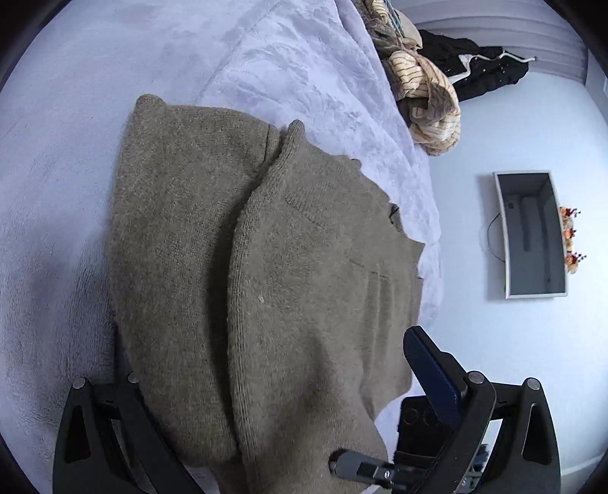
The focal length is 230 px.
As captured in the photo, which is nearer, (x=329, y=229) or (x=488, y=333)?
(x=329, y=229)

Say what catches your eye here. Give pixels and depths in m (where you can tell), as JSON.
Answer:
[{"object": "wall screen", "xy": [532, 235]}, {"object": "black garment", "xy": [483, 65]}, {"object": "rumpled white blanket", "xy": [304, 76], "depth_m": 0.181}, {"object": "grey-brown knitted sweater", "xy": [236, 266], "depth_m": 0.120}]

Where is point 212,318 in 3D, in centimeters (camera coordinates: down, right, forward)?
(3.1, -4.8, 11.1)

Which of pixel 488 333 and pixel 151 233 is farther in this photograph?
pixel 488 333

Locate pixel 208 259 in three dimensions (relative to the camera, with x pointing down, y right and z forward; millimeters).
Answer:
(1, -51, 114)

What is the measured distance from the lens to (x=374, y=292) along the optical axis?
269 mm

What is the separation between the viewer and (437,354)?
76 mm

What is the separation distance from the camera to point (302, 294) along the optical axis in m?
0.168

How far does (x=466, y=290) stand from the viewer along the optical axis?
110.2 centimetres

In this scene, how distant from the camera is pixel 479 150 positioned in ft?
3.510

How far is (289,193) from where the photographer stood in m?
0.160

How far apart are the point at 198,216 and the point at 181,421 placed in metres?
0.107

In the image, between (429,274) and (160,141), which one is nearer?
(160,141)

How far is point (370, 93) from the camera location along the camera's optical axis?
300mm

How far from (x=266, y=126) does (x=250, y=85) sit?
40 mm

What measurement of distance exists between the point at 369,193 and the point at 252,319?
7.49 inches

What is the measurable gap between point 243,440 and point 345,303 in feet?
0.494

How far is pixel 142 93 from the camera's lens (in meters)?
0.083
